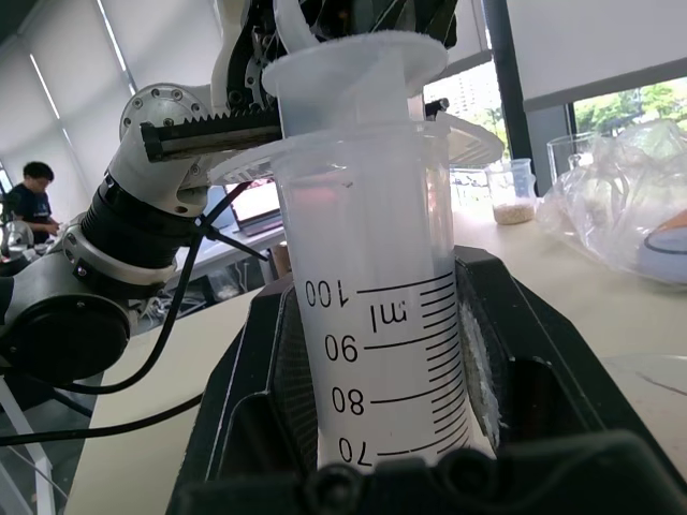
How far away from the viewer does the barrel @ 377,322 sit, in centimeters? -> It's roughly 7.4 centimeters from the lens.
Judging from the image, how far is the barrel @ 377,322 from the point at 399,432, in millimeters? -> Estimated: 22 millimeters.
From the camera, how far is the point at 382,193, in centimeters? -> About 7.3 centimeters from the camera.
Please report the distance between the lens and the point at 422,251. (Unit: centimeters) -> Maybe 7.5 centimeters.
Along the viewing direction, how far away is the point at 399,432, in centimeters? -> Roughly 7.8 centimeters.
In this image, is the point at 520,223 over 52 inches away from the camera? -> No
